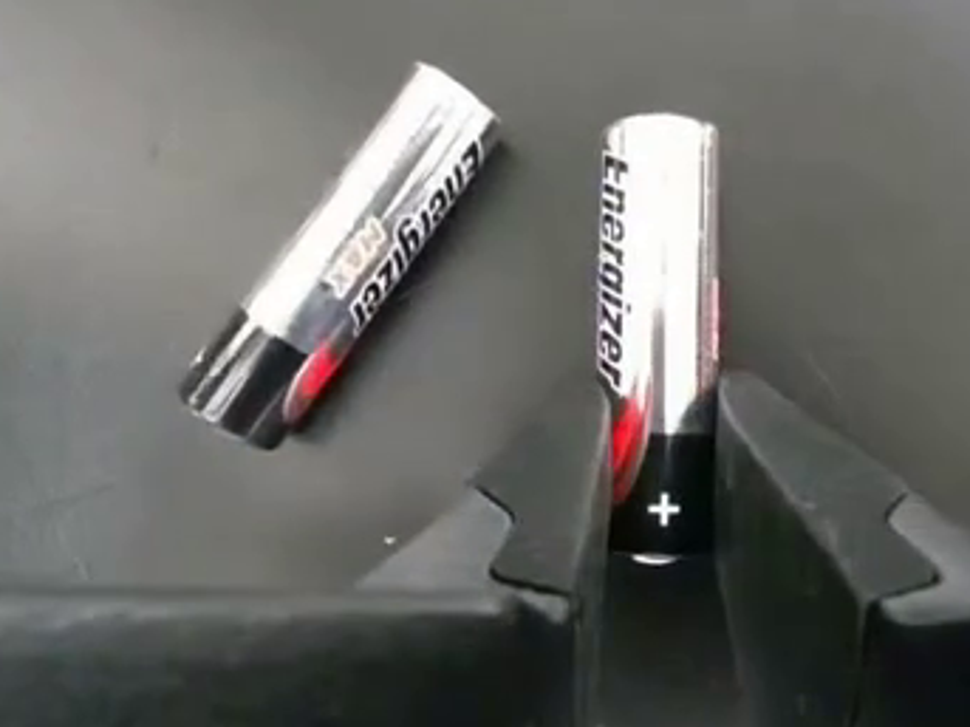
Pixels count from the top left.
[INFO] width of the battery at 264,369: 1.2 cm
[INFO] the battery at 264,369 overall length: 4.6 cm
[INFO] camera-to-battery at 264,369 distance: 10.1 cm
